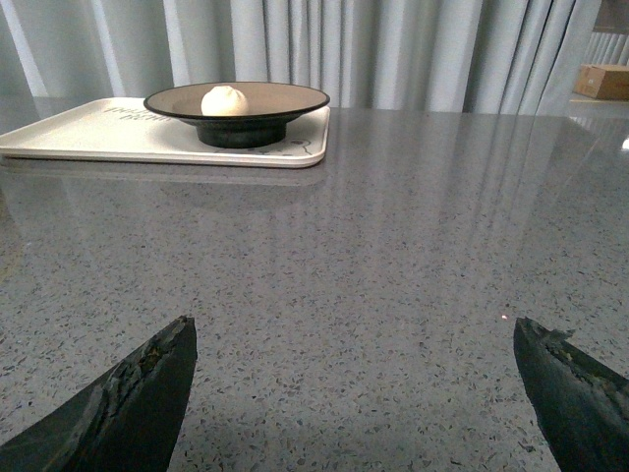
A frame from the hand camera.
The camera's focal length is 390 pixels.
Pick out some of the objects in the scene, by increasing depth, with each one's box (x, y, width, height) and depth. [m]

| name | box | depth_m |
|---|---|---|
| cream round object | [200, 86, 49, 30] | 0.461 |
| white tray | [0, 97, 329, 71] | 0.541 |
| white curtain | [0, 0, 600, 115] | 0.664 |

